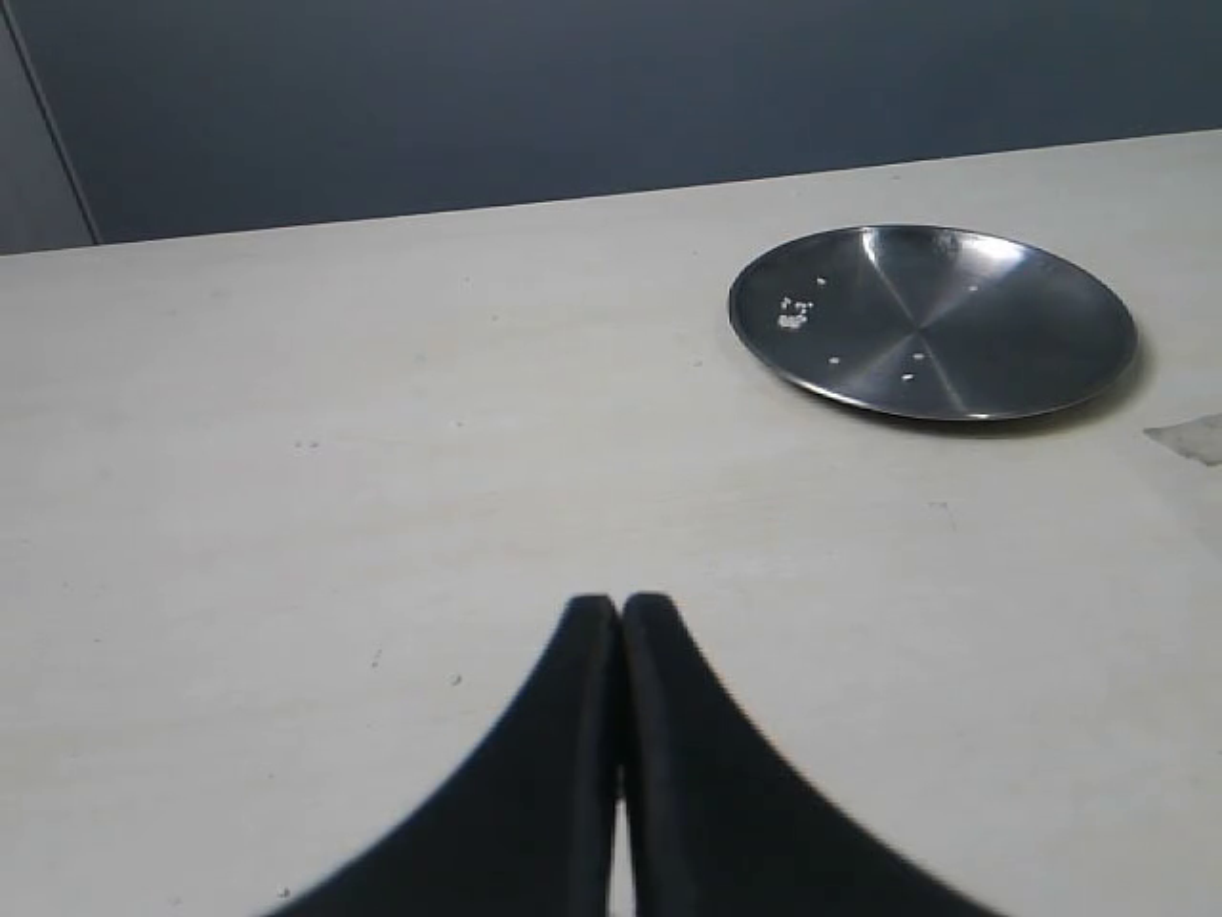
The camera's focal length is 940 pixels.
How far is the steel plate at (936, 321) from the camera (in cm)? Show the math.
Real size ≈ 19.7 cm
Edges: (732, 323), (1135, 323)
Size in pixels = 1135 - 732 = 403 px
Depth = focal length * real size / size in pixels = 940 * 19.7 / 403 = 46.0 cm
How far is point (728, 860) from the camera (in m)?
0.063
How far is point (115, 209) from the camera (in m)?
0.807
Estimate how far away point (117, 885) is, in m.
0.270
